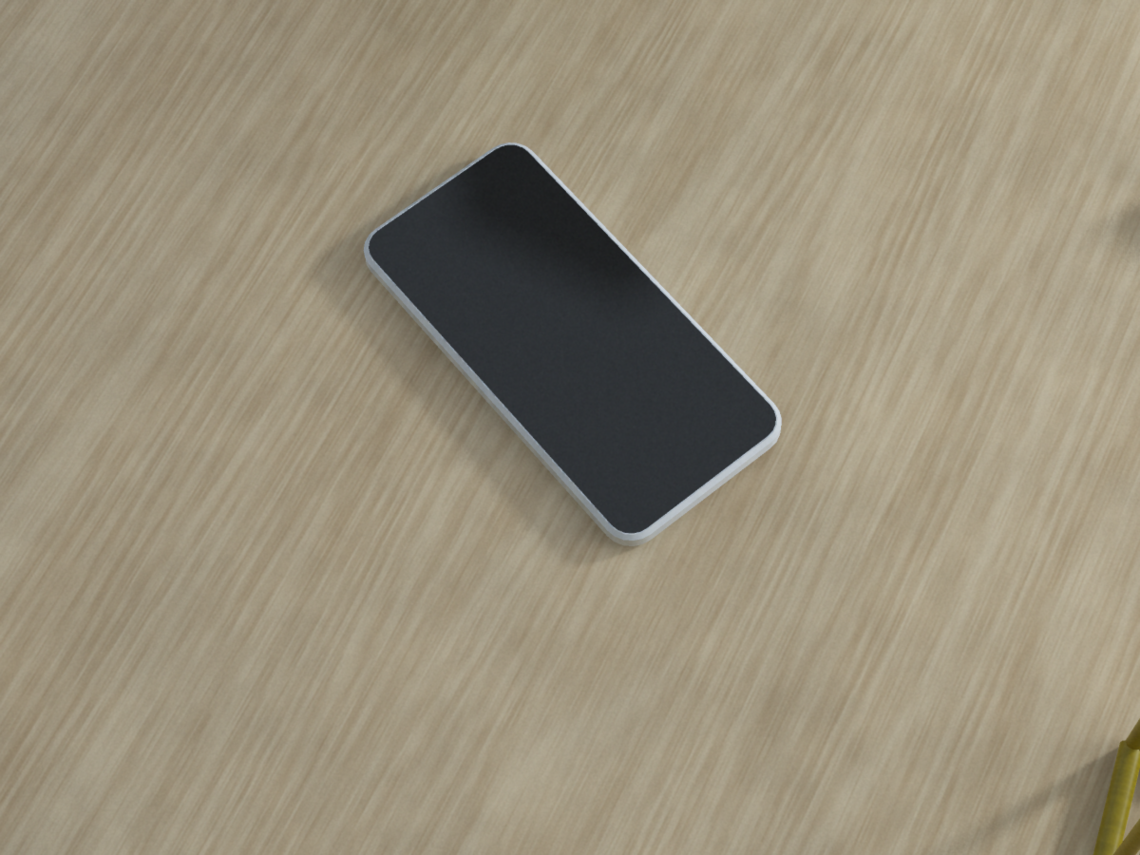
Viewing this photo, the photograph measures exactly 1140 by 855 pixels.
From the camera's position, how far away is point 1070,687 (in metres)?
0.75

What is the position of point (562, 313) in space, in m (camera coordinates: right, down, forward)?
(-0.003, -0.041, 0.810)

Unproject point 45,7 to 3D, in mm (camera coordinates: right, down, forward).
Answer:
(-204, -163, 882)

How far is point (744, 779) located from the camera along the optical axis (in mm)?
742

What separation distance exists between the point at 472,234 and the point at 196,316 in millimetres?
104

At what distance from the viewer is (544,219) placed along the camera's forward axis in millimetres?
826

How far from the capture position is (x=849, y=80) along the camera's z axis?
86.0 centimetres

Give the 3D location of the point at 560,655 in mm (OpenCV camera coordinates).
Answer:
(-3, 76, 762)

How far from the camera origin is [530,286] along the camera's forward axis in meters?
0.81

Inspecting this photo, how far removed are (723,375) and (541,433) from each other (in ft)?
0.22

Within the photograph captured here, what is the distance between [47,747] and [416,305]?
0.20 meters

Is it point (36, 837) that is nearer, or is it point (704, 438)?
point (36, 837)

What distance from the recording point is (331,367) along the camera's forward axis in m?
0.81

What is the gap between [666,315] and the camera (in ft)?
2.65

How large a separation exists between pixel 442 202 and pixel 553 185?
41 millimetres

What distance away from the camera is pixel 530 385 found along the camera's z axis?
797mm

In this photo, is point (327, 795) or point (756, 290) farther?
point (756, 290)

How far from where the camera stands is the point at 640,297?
31.95 inches

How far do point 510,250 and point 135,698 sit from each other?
0.21 meters

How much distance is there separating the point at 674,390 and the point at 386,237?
12.2 centimetres
